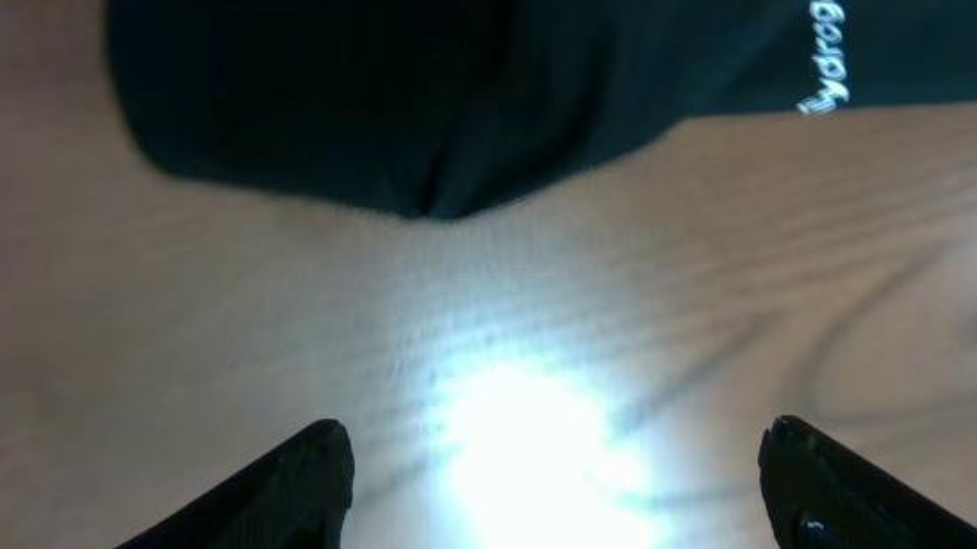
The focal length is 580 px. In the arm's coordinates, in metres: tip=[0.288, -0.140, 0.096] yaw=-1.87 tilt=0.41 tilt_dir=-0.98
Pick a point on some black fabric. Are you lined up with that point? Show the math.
Black fabric: pixel (402, 66)
Where the gripper would land: (472, 297)
Error right in the image ≈ -0.022 m
Error up in the image ≈ 0.073 m
Image right, in the arm's axes = (cos(yaw), sin(yaw)) = (cos(-1.87), sin(-1.87)) = (-0.295, -0.956)
Image up, in the arm's axes = (-sin(yaw), cos(yaw)) = (0.956, -0.295)
Move = error right × image right + error up × image up = -0.022 × (-0.295, -0.956) + 0.073 × (0.956, -0.295) = (0.076, -0.001) m
New position = tip + move = (0.288, -0.140) + (0.076, -0.001) = (0.364, -0.141) m
Length of the move = √(0.076² + (-0.001)²) = 0.076 m
Lined up (within 0.02 m)? 0.076 ≥ 0.02, so no
